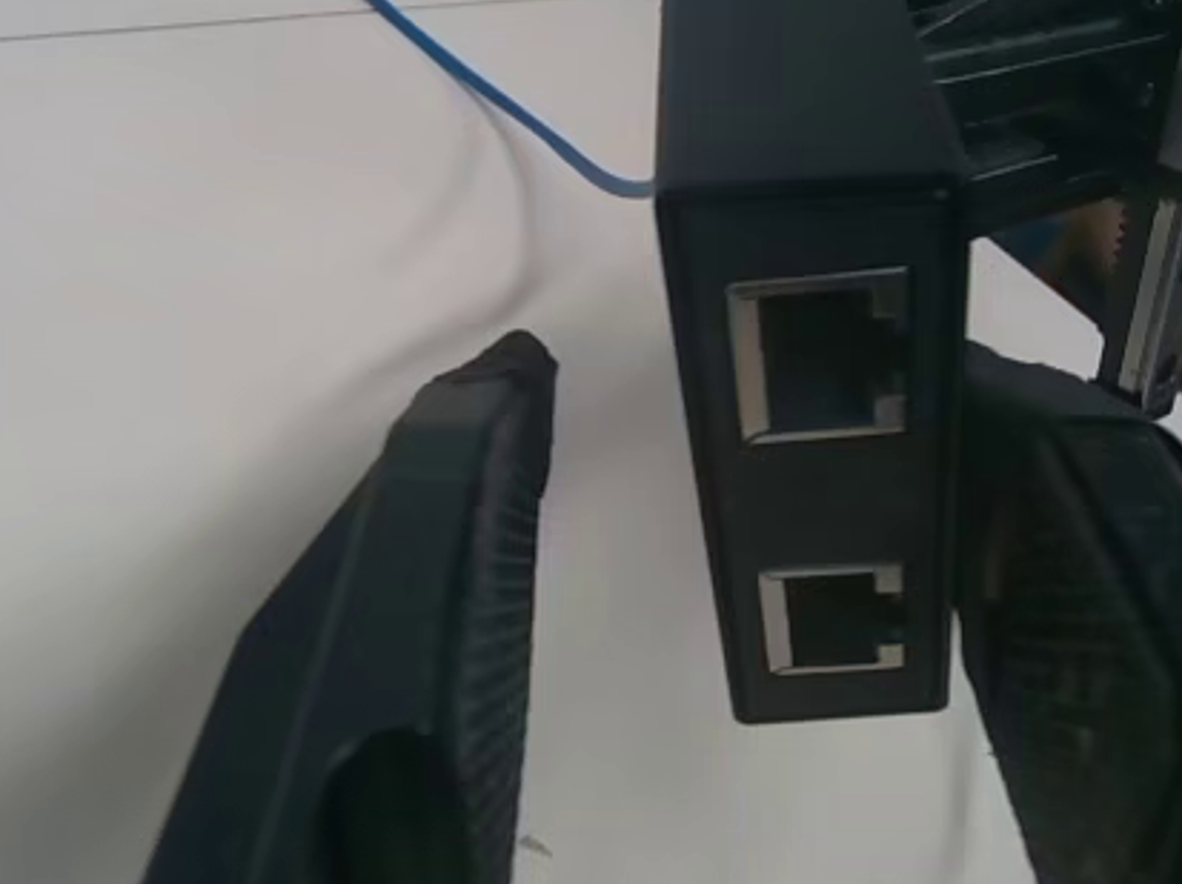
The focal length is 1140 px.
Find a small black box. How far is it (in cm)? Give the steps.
Pixel: (805, 296)
Opposite edges: (673, 316), (963, 316)
Span in pixels = 963 − 673 = 290 px
Real span ≈ 2.1 cm
Distance = focal length × real span ÷ span in pixels = 1140 × 2.1 ÷ 290 = 8.3 cm
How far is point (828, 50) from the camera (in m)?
0.092
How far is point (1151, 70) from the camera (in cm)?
14.3
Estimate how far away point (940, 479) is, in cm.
8.7
